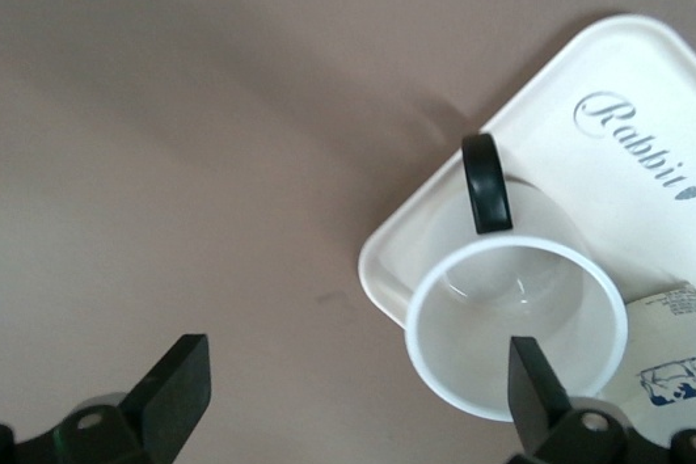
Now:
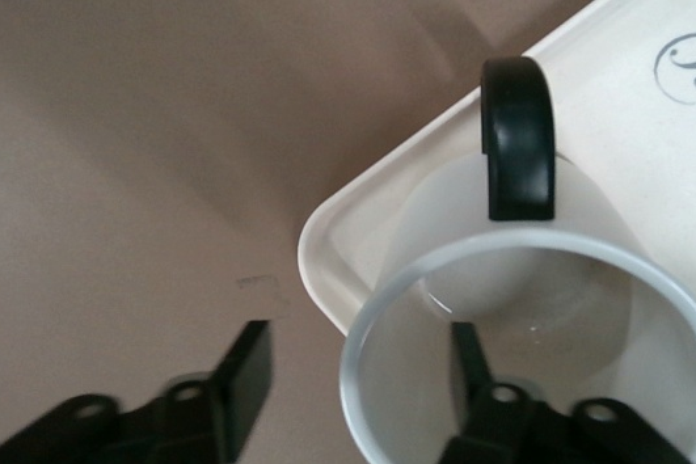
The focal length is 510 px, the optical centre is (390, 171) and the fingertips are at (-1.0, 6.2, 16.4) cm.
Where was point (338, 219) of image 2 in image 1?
[383, 246]
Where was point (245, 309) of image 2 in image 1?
[325, 319]
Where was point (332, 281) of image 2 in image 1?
[385, 288]
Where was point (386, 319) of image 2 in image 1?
[427, 303]
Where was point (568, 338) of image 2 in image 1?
[550, 303]
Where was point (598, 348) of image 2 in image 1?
[567, 306]
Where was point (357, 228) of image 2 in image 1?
[396, 250]
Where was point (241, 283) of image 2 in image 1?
[320, 301]
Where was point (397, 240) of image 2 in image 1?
[426, 254]
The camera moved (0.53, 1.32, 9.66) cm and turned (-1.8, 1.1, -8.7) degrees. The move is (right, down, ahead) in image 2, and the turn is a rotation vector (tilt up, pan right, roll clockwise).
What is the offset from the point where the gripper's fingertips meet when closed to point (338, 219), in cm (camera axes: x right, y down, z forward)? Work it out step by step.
Match in image 1: (383, 246)
Lens distortion: small
Corrected for the turn = (383, 246) rotated by (1.8, -1.1, 8.7) degrees = (363, 227)
Disparity in x = 363 - 338 = 25 px
Pixels from centre = 363 - 390 = -27 px
Depth = (focal length * move right - pixels from centre * move ahead) / disparity = (510 * 0.53 - (-27) * 9.66) / 25 = (270.3 - (-260.82)) / 25 = 531.12 / 25 = 21.2 cm
Right of the camera = (x - centre x) * depth / focal length = (338 - 390) * 21.2 / 510 = -2.2 cm
Down from the camera = (y - centre y) * depth / focal length = (219 - 171) * 21.2 / 510 = 2.0 cm
From the fingertips = (right, down, depth) - fingertips = (-2.2, 2.0, 21.2) - (-1.0, 6.2, 16.4) = (-1.2, -4.2, 4.8) cm
Between the fingers? no
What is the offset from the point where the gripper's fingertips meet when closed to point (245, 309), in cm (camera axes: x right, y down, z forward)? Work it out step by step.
Match in image 1: (325, 319)
Lens distortion: small
Corrected for the turn = (325, 319) rotated by (1.8, -1.1, 8.7) degrees = (295, 290)
Disparity in x = 295 - 245 = 50 px
Pixels from centre = 295 - 390 = -95 px
Depth = (focal length * move right - pixels from centre * move ahead) / disparity = (510 * 0.53 - (-95) * 9.66) / 50 = (270.3 - (-917.7)) / 50 = 1188 / 50 = 23.8 cm
Right of the camera = (x - centre x) * depth / focal length = (245 - 390) * 23.8 / 510 = -6.8 cm
Down from the camera = (y - centre y) * depth / focal length = (309 - 171) * 23.8 / 510 = 6.4 cm
From the fingertips = (right, down, depth) - fingertips = (-6.8, 6.4, 23.8) - (-1.0, 6.2, 16.4) = (-5.8, 0.2, 7.4) cm
Between the fingers? no
